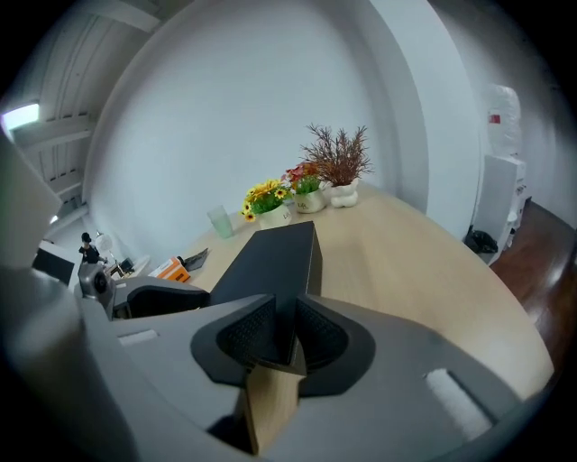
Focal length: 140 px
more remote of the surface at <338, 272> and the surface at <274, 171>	the surface at <274, 171>
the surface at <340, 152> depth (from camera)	384 millimeters
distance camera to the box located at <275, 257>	178 millimeters
